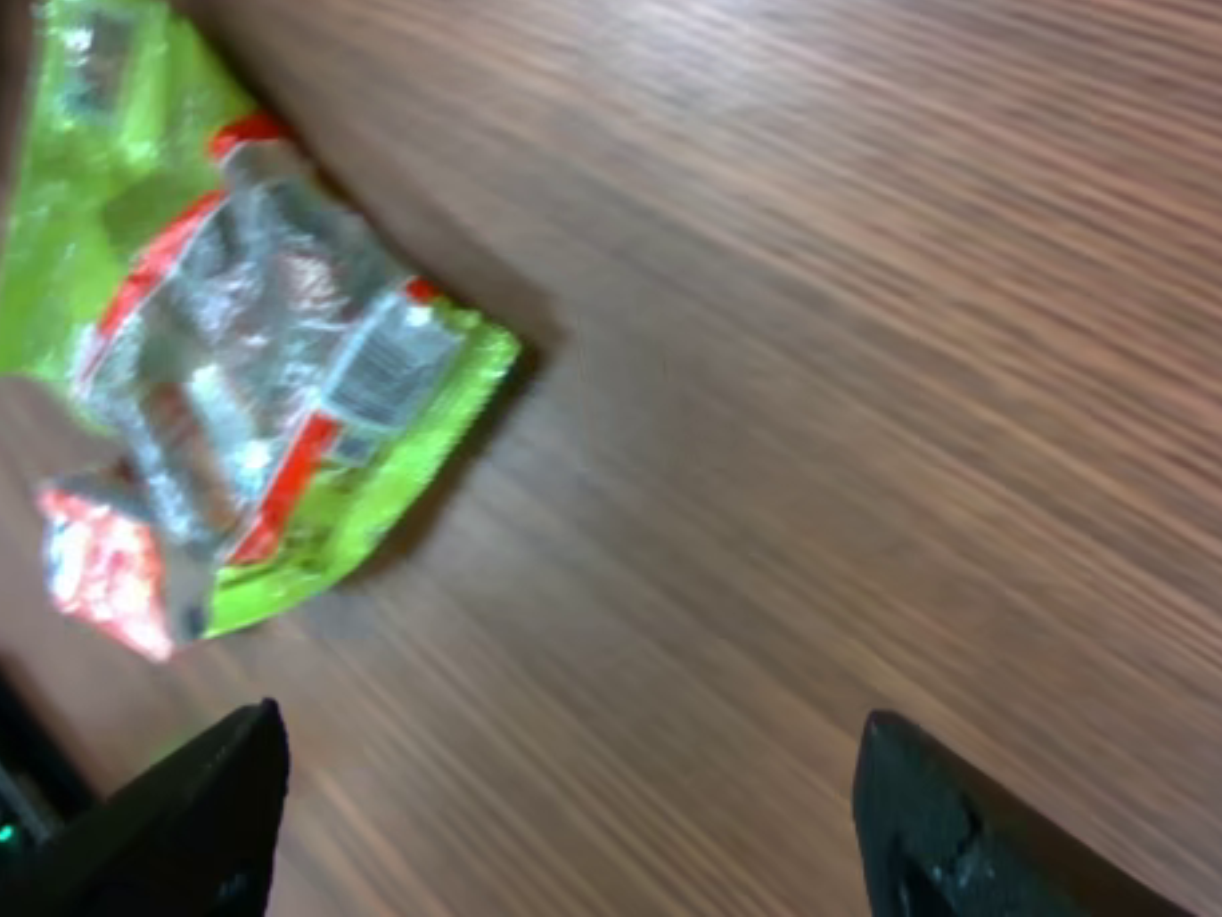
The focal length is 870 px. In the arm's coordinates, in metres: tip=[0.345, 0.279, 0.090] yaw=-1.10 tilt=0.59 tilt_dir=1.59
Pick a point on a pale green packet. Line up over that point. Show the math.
Pale green packet: at (135, 92)
Where the gripper would land: (826, 526)
Gap right in the image ≈ -0.198 m
Gap up in the image ≈ 0.103 m
Image right, in the arm's axes = (cos(yaw), sin(yaw)) = (cos(-1.10), sin(-1.10)) = (0.454, -0.891)
Image up, in the arm's axes = (-sin(yaw), cos(yaw)) = (0.891, 0.454)
Move = gap right × image right + gap up × image up = -0.198 × (0.454, -0.891) + 0.103 × (0.891, 0.454) = (0.002, 0.223) m
New position = tip + move = (0.345, 0.279) + (0.002, 0.223) = (0.347, 0.502) m
Length of the move = √(0.002² + 0.223²) = 0.223 m
Already lined up (within 0.02 m)? 0.223 ≥ 0.02, so no
